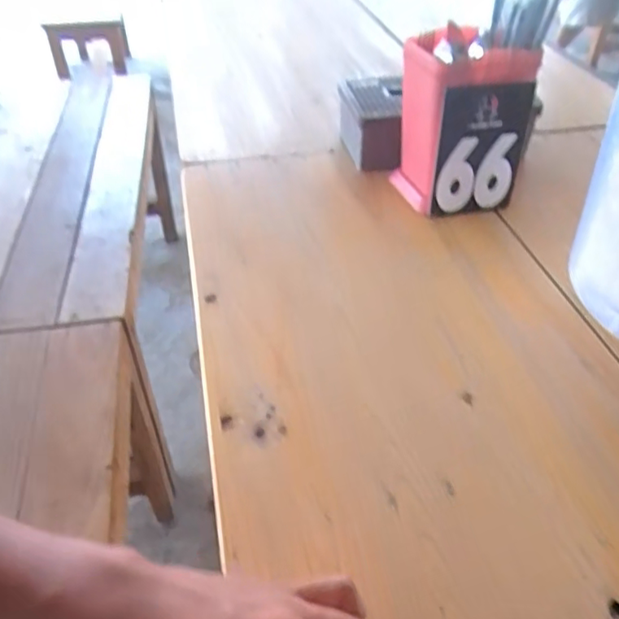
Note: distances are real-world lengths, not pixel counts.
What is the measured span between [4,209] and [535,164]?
91.5 centimetres

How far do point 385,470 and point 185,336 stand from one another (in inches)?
45.82

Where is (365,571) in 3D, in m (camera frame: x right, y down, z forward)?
(0.035, 0.162, 0.351)

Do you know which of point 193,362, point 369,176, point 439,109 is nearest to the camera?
point 439,109

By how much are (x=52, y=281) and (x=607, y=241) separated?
807 millimetres

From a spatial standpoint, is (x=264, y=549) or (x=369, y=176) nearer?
(x=264, y=549)

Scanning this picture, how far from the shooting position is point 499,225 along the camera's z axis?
2.076ft

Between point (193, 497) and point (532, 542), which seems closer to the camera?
point (532, 542)

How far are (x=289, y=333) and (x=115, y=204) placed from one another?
780mm

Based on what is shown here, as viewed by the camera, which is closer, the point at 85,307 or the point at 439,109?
the point at 439,109

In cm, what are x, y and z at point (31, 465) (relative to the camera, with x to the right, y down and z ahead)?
(-34.4, 19.4, 71.1)

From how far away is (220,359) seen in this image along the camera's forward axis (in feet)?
1.598

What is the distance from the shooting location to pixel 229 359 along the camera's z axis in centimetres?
48.6

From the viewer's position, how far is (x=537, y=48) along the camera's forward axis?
55.5 cm

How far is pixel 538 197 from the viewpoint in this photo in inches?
26.82

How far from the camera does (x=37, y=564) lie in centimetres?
30.6

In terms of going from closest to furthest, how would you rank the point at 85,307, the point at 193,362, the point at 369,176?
the point at 369,176 → the point at 85,307 → the point at 193,362

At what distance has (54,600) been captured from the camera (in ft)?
0.955

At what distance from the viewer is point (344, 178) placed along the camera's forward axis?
69.2cm

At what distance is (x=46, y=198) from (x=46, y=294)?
238 mm

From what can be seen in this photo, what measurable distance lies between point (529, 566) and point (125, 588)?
24.1cm

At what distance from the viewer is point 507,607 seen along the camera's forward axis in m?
0.333

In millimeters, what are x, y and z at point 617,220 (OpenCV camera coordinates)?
(252, -73, 465)
